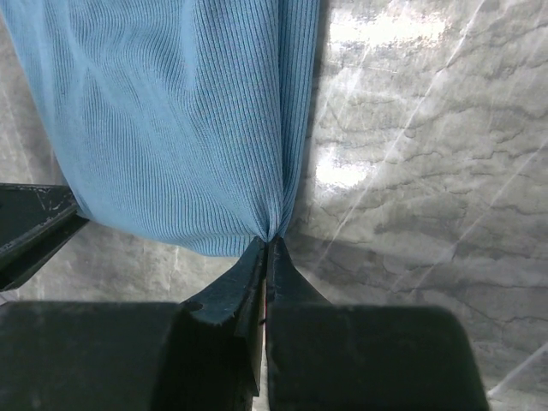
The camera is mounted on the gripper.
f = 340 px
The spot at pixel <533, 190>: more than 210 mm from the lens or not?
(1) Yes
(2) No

(2)

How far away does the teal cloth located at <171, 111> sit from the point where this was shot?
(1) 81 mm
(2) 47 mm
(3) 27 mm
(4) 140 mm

(4)

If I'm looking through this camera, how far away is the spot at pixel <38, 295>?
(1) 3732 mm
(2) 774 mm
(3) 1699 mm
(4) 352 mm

(4)

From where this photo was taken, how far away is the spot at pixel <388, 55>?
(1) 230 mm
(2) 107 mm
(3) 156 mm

(2)

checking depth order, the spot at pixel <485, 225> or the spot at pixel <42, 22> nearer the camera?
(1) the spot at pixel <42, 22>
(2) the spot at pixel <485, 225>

(2)

